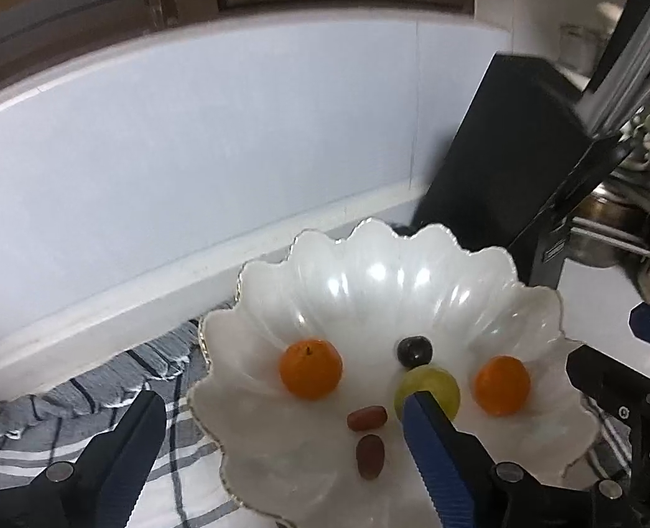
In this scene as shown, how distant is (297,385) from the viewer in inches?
10.27

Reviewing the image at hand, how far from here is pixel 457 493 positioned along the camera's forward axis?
0.071m

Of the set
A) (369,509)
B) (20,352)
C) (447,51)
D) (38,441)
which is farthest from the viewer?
(447,51)

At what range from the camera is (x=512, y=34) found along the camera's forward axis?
39.6 cm

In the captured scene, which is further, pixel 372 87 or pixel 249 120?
pixel 372 87

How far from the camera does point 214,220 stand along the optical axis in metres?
0.324

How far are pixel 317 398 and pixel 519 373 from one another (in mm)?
152

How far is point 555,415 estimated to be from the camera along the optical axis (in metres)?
0.219

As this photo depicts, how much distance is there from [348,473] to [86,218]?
0.882 feet

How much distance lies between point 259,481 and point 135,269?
0.211m

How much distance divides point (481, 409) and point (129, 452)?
0.845 ft

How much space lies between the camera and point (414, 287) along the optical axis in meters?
0.336

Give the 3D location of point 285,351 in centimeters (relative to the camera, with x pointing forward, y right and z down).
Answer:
(29.4, -3.0, 6.8)

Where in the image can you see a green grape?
(432, 387)

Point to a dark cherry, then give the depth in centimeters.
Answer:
[415, 350], 28.4 centimeters

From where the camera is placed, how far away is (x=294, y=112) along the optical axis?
1.014 feet

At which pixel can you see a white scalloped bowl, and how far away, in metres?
(351, 283), 0.335 metres

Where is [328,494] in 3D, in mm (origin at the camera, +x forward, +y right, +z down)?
(211, 5, 145)

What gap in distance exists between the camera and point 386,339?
317 mm

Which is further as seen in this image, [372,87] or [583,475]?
[372,87]
